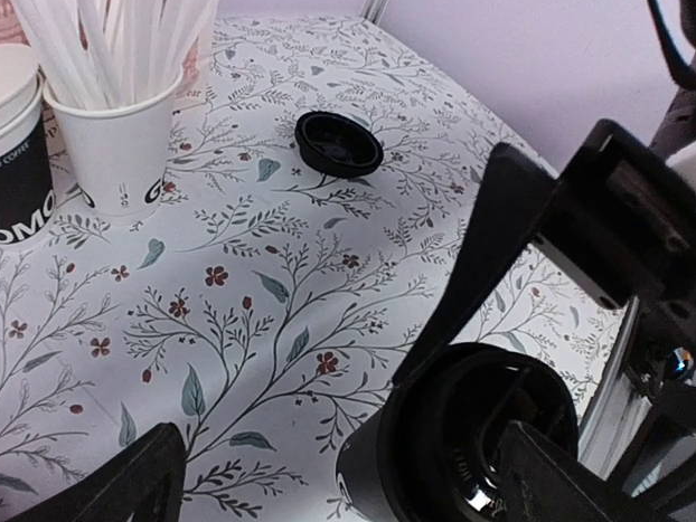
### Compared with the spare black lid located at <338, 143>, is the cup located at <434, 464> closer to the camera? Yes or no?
yes

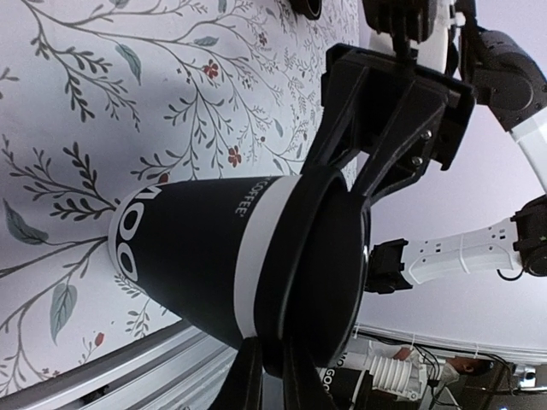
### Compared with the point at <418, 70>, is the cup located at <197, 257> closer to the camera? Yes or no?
yes

